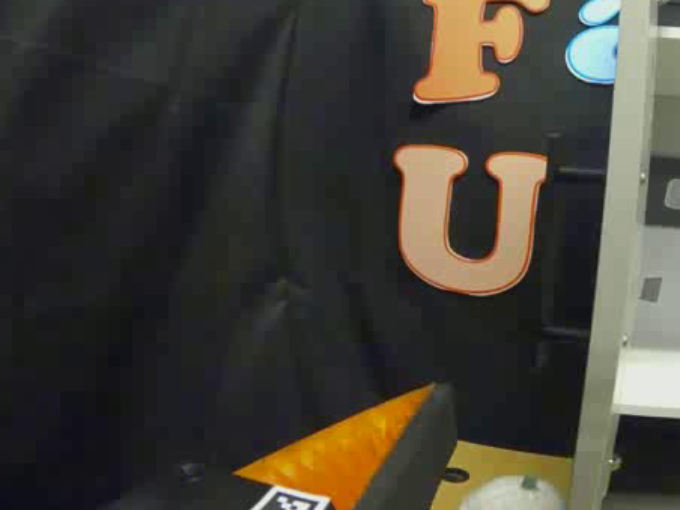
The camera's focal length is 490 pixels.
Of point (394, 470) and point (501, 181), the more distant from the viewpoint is point (501, 181).
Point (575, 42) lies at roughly 701 mm from the camera.
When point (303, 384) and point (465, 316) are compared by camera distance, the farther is point (303, 384).
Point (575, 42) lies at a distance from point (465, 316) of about 620 mm.
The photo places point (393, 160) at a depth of 919 mm.
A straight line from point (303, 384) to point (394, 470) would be 961 mm long.
